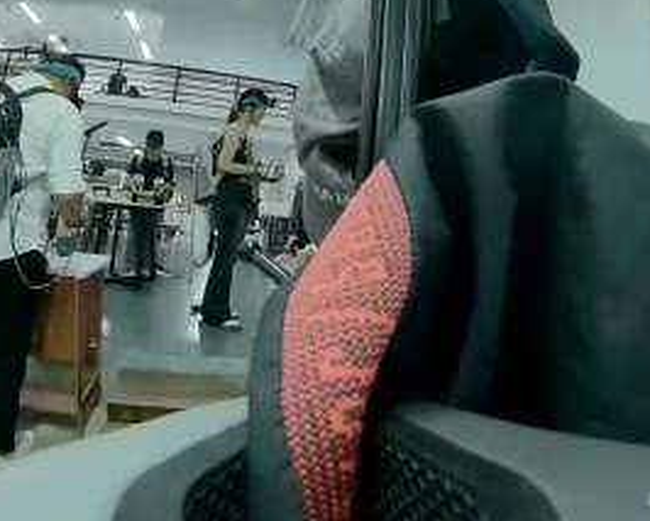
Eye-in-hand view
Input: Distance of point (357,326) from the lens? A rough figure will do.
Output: I'd estimate 0.08 meters.
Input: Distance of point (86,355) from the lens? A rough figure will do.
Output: I'd estimate 1.52 meters.
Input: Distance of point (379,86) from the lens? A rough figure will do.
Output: I'd estimate 0.24 meters.
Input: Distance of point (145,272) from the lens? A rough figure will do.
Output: I'd estimate 3.25 meters.
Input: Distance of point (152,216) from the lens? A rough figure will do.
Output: I'd estimate 3.08 meters.
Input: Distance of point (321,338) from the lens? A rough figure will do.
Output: I'd estimate 0.08 meters.
